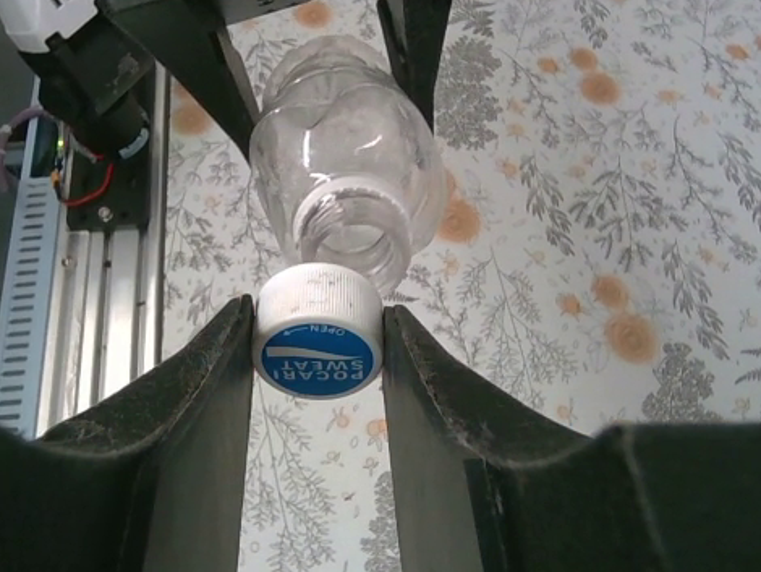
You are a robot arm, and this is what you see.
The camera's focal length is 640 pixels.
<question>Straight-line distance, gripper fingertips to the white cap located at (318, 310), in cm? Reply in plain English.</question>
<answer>Distance is 2 centimeters.</answer>
